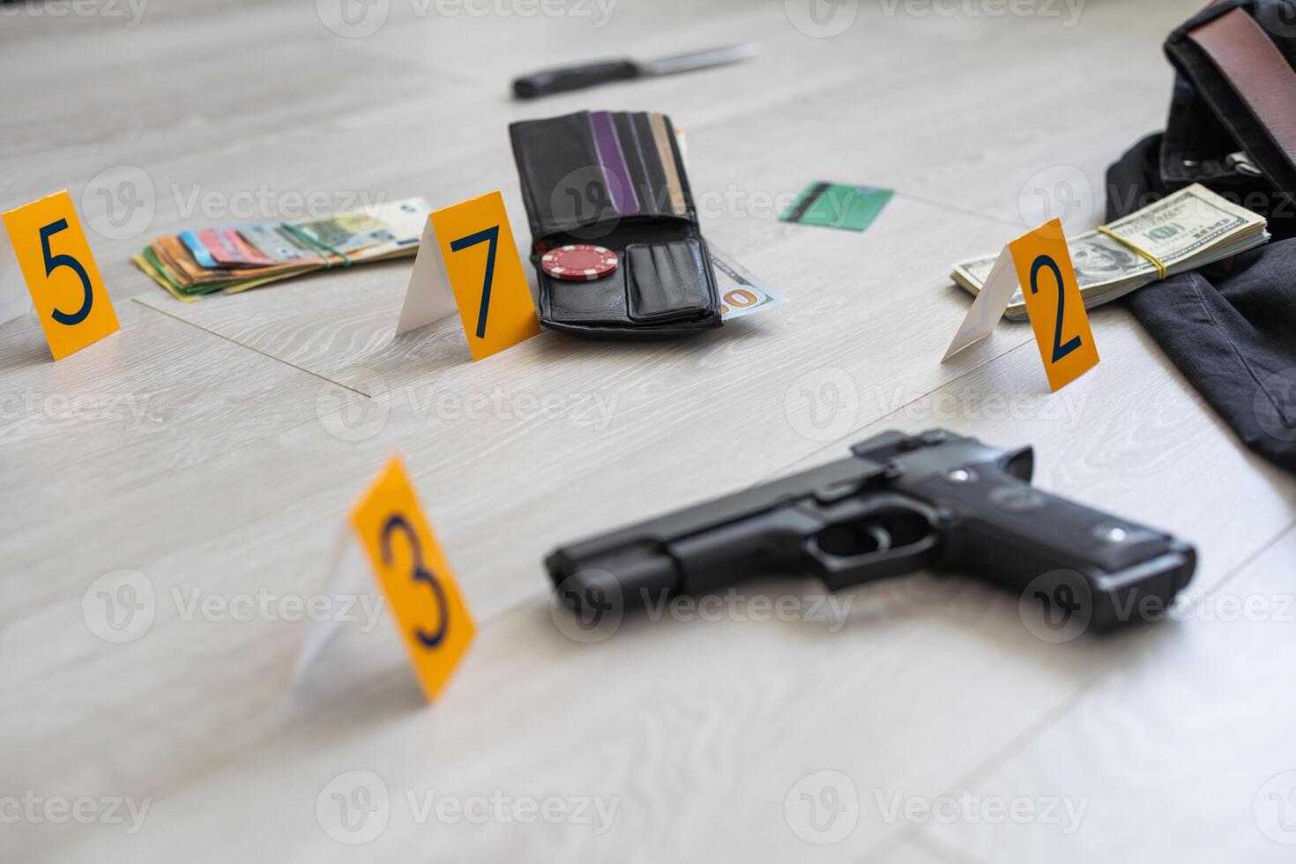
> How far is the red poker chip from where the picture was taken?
roughly 883 mm
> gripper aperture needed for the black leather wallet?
roughly 86 mm
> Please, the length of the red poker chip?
roughly 36 mm
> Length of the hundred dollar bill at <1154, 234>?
roughly 148 mm
